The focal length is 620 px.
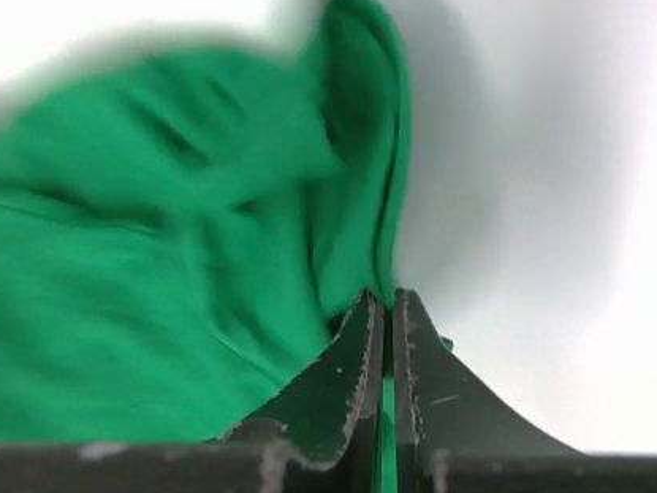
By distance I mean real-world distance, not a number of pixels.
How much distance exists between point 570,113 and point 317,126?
0.261 feet

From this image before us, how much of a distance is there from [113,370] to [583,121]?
0.212 meters

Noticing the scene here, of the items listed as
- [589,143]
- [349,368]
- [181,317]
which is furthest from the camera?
[181,317]

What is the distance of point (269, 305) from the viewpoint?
216mm

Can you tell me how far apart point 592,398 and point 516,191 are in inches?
3.04

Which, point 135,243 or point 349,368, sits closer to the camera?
point 349,368

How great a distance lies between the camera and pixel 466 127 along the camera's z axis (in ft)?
0.650

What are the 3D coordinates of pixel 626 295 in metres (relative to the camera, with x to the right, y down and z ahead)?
(0.095, 0.016, 0.185)

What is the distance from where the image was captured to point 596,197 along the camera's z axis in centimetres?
18.2

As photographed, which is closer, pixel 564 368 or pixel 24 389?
pixel 564 368

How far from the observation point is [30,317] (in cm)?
26.9

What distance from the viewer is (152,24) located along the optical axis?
24.5 cm

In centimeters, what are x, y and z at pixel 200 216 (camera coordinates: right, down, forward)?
(-4.7, -1.0, 22.8)

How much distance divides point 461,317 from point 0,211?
188 mm

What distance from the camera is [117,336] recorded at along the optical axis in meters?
0.260

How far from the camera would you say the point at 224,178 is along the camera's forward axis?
0.218 metres

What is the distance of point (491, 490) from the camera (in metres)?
0.035

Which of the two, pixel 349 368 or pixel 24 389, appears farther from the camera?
pixel 24 389

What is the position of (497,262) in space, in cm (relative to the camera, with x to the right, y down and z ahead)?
(5.8, 0.6, 20.4)

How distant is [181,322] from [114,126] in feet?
0.256

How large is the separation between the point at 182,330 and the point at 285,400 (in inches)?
6.48

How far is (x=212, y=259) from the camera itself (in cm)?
22.7

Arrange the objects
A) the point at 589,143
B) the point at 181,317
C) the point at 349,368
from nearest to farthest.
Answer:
the point at 349,368 < the point at 589,143 < the point at 181,317
